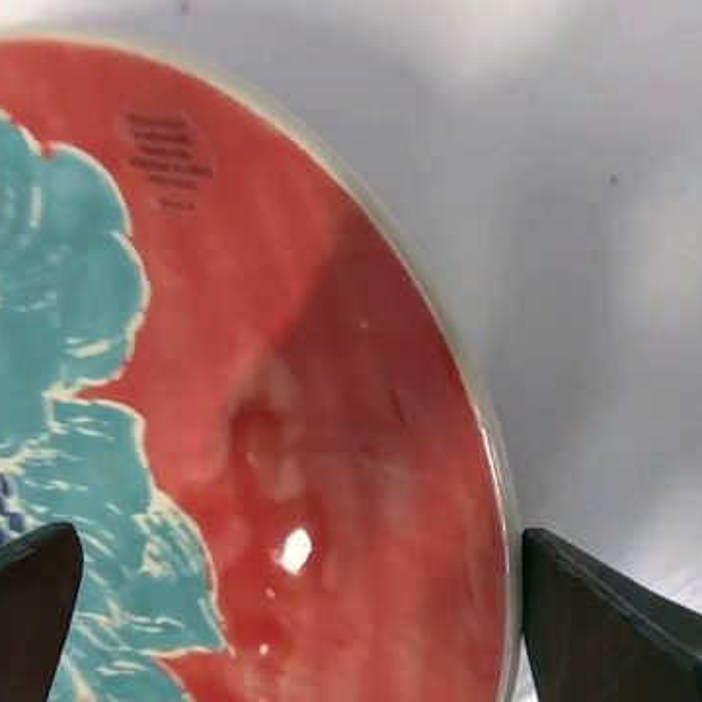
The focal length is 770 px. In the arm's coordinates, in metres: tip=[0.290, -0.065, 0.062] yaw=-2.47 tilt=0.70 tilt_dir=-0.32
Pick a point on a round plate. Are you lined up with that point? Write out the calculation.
Round plate: pixel (92, 297)
Spot straight below the gripper: (333, 511)
Offset right in the image ~ -0.065 m
Offset up in the image ~ 0.042 m
Image right, in the arm's axes = (cos(yaw), sin(yaw)) = (cos(-2.47), sin(-2.47)) = (-0.783, -0.622)
Image up, in the arm's axes = (-sin(yaw), cos(yaw)) = (0.622, -0.783)
Move = offset right * image right + offset up * image up = -0.065 * (-0.783, -0.622) + 0.042 * (0.622, -0.783) = (0.077, 0.008) m
Target = tip + move = (0.290, -0.065) + (0.077, 0.008) = (0.367, -0.057) m
Length of the move = sqrt(0.077**2 + 0.008**2) = 0.077 m
Lined up (within 0.02 m)? 0.077 >= 0.02, so no
